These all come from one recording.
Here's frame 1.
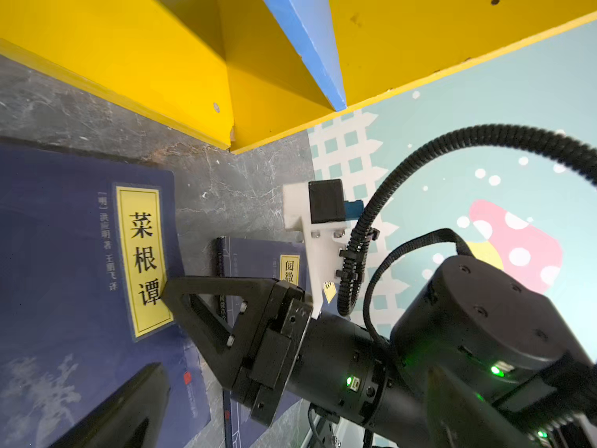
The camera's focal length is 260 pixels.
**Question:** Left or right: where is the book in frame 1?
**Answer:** left

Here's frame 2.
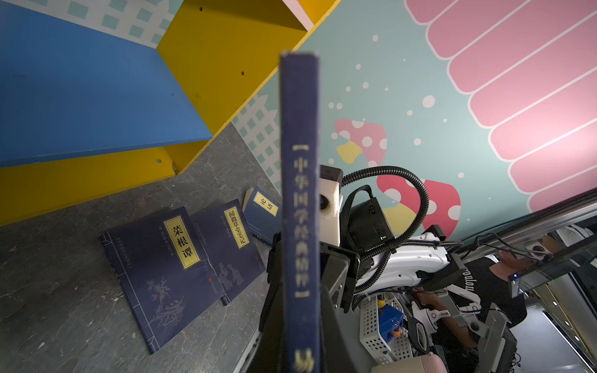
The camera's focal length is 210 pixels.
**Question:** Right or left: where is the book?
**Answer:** left

